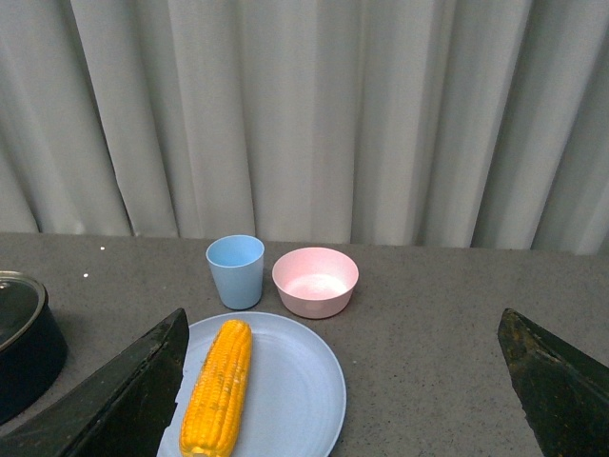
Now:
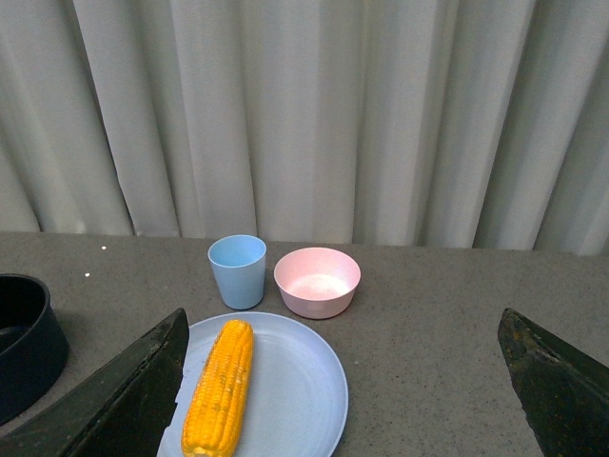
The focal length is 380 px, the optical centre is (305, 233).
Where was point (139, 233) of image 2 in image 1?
[137, 234]
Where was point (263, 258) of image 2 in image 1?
[261, 258]
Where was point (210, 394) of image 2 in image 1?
[208, 394]
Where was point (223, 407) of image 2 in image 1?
[221, 407]
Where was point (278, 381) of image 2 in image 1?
[276, 380]
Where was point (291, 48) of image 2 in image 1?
[289, 48]
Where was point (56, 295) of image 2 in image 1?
[55, 296]
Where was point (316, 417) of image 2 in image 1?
[314, 416]
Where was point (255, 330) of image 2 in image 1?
[253, 330]
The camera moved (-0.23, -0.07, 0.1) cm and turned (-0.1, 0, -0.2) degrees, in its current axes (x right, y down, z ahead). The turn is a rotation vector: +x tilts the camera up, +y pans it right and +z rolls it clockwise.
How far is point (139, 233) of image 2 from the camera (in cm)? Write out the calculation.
In image 1: (137, 234)
Lens distortion: small
Without the rotation = (137, 234) rotated by (0.1, 0, 0.2) degrees = (137, 233)
Parallax in x = 137 - 139 = -2 px, too small to triangulate
Depth by eye: about 70.2 cm
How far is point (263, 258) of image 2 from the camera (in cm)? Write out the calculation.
In image 1: (261, 258)
Lens distortion: small
Without the rotation = (261, 258) rotated by (0.1, 0, 0.2) degrees = (261, 257)
Parallax in x = 261 - 263 = -2 px, too small to triangulate
Depth by eye: about 49.9 cm
